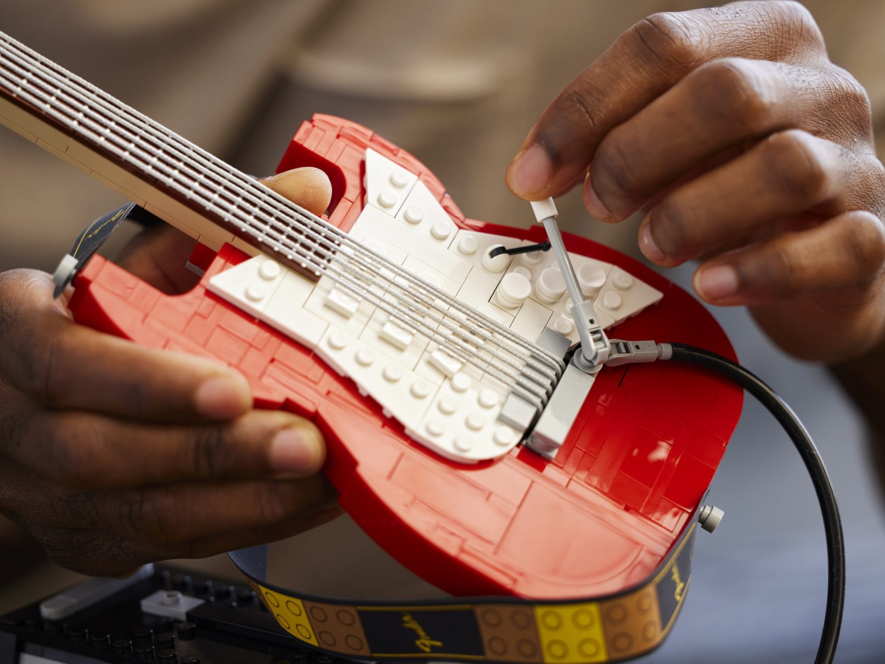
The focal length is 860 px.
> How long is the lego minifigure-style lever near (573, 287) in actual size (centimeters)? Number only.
4.5
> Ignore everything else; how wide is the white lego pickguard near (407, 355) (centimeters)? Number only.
6.0
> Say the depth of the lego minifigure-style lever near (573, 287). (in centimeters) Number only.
22.2
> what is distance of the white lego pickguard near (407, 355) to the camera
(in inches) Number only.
8.2
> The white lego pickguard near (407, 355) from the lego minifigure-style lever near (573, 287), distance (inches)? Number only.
1.9
